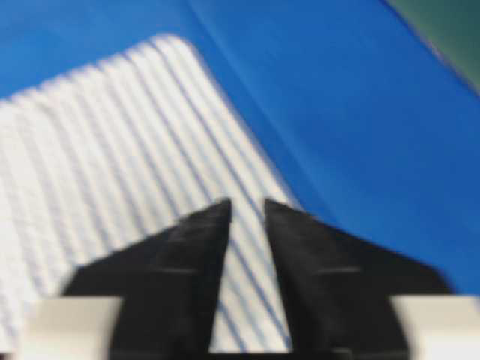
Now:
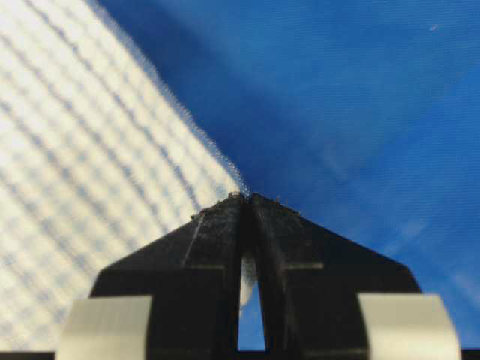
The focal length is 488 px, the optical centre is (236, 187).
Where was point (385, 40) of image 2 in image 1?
[479, 246]
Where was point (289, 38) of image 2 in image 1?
[407, 227]
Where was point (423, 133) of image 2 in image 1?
out of view
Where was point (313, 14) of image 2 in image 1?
[427, 215]
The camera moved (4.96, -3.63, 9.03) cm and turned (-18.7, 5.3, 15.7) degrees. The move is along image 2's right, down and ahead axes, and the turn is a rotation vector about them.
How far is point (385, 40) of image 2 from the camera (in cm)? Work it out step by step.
Same point in image 1: (479, 246)
Lens distortion: small
With the camera's turn undone = (479, 246) rotated by (18.7, -5.3, -15.7) degrees = (418, 25)
Disparity in x = 418 - 385 = 33 px
Pixels from centre = 418 - 236 = 182 px
Depth = (focal length × move right - pixels from centre × move ahead) / disparity = (488 × 4.96 - 182 × 9.03) / 33 = (2420.48 - 1643.46) / 33 = 777.02 / 33 = 23.5 cm
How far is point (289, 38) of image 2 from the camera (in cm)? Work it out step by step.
Same point in image 1: (407, 227)
Lens distortion: small
With the camera's turn undone = (407, 227) rotated by (18.7, -5.3, -15.7) degrees = (346, 25)
Disparity in x = 346 - 289 = 57 px
Pixels from centre = 346 - 236 = 110 px
Depth = (focal length × move right - pixels from centre × move ahead) / disparity = (488 × 4.96 - 110 × 9.03) / 57 = (2420.48 - 993.3) / 57 = 1427.18 / 57 = 25.0 cm
